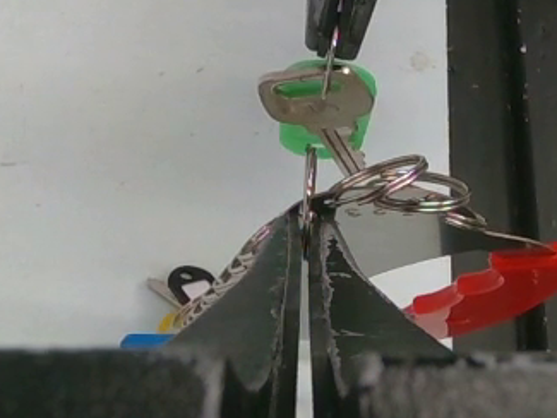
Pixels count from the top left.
[request] Verify: the point at x=449, y=23 has smaller depth from the camera than the point at x=119, y=254.
(A) Yes
(B) No
[reply] B
[request] What's the straight distance from the point at x=119, y=254 over to the point at x=449, y=23?
(A) 216.6 cm
(B) 48.6 cm
(C) 102.6 cm
(D) 23.0 cm
[reply] D
[request] Estimate, in the real 3D scene, the distance from the point at x=136, y=209 to the point at x=518, y=50.
(A) 22.7 cm
(B) 42.6 cm
[reply] A
[request] Going by depth from the camera, is the point at x=305, y=403 the nearer one relative to the point at x=552, y=65?
(A) No
(B) Yes
[reply] B
[request] Range to the point at x=153, y=35?
(A) 17.4 cm
(B) 37.0 cm
[reply] B
[request] How far from the camera would you say the point at x=518, y=50 is?
(A) 26.1 cm
(B) 18.5 cm
(C) 36.7 cm
[reply] C
[request] Work out how far the point at x=136, y=209 is from the camera's viewpoint.
(A) 33.0 cm
(B) 19.9 cm
(C) 12.0 cm
[reply] A
